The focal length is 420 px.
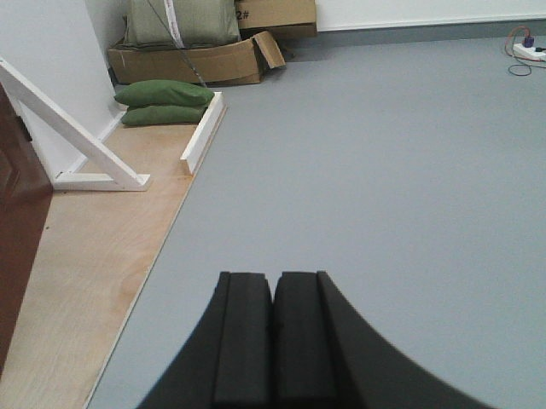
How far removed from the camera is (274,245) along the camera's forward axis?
4.670ft

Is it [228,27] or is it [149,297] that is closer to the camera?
[149,297]

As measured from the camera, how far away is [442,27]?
107.98 inches

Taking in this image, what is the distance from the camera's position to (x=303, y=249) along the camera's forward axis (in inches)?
55.09

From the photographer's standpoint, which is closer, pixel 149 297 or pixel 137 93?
pixel 149 297

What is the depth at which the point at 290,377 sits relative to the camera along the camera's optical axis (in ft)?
0.32

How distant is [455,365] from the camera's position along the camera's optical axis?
40.74 inches

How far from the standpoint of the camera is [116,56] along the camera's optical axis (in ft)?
8.32

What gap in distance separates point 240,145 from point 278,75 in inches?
32.52

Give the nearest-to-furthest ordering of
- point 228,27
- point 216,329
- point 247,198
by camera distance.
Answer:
1. point 216,329
2. point 247,198
3. point 228,27

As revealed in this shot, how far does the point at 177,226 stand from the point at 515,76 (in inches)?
76.51

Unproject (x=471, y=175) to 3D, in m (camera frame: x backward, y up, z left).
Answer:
(-1.623, 0.059, -0.757)

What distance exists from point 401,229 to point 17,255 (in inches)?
48.95

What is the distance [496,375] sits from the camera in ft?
3.29

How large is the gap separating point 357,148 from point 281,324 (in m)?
1.80

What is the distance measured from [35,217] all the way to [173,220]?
0.49 metres

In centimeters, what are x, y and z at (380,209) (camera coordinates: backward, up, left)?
(-152.1, -6.4, -38.6)

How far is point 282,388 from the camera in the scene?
3.72 inches

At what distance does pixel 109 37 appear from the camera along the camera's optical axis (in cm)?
266.6

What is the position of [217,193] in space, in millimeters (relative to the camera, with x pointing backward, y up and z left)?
(-1691, -10, 217)

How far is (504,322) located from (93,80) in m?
1.96

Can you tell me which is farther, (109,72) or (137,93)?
(109,72)

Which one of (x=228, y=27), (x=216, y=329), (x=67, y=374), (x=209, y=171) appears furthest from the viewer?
(x=228, y=27)
